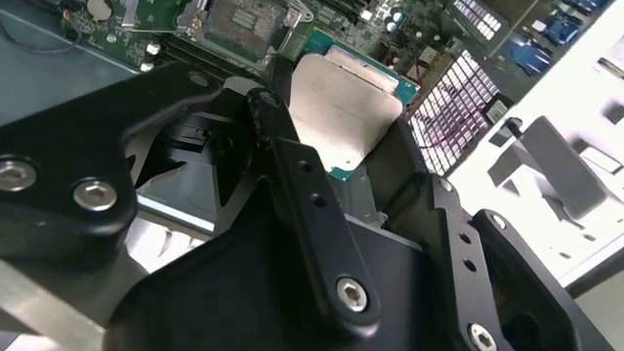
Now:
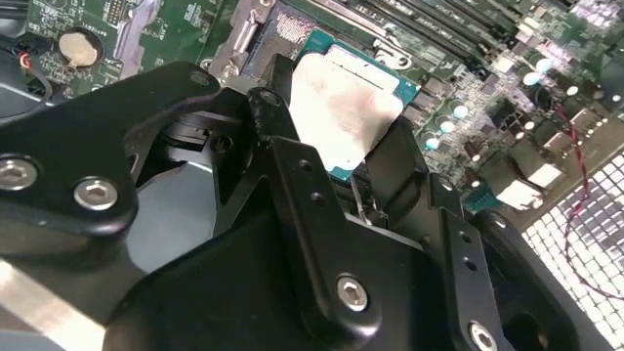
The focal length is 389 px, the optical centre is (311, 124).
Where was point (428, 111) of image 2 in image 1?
hidden
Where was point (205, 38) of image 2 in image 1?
[179, 1]
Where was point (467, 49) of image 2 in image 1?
[348, 7]
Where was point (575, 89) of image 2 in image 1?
[421, 34]
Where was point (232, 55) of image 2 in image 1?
[197, 12]
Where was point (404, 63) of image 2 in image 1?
[309, 17]
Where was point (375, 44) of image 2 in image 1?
[288, 4]
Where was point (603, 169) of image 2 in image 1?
[437, 86]
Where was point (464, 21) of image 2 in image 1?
out of view
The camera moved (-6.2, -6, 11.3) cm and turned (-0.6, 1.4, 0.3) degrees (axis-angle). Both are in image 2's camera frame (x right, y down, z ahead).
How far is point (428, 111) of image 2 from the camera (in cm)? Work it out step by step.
Same point in image 1: hidden, so can't triangulate
Estimated depth ≈ 23.6 cm
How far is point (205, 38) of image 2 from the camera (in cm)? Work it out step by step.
Same point in image 1: (179, 1)
Lens distortion: small
With the camera's turn undone = (179, 1) rotated by (0.6, -1.4, -0.3) degrees = (167, -4)
Shift in y = -4 − 38 = -42 px
Pixels from centre = -4 − 124 = -128 px
Depth = (focal length × move down − pixels from centre × move ahead) / shift = (389 × (-6) − (-128) × 11.3) / (-42) = (-2334 − (-1446.4)) / (-42) = -887.6 / (-42) = 21.1 cm
